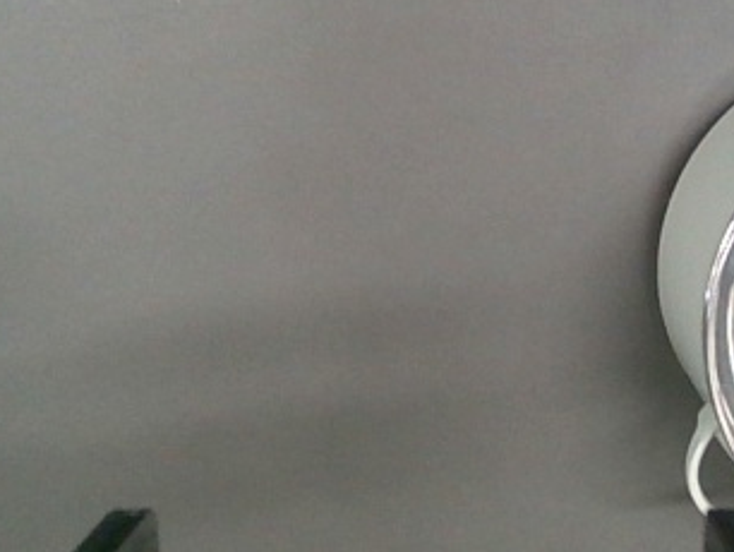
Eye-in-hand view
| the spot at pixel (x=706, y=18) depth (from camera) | 505 mm |
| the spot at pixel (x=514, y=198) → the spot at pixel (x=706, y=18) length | 152 mm |
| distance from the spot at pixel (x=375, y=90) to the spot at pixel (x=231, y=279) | 148 mm |
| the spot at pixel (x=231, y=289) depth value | 587 mm |
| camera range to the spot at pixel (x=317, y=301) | 583 mm |
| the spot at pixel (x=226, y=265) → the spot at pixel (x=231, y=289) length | 15 mm |
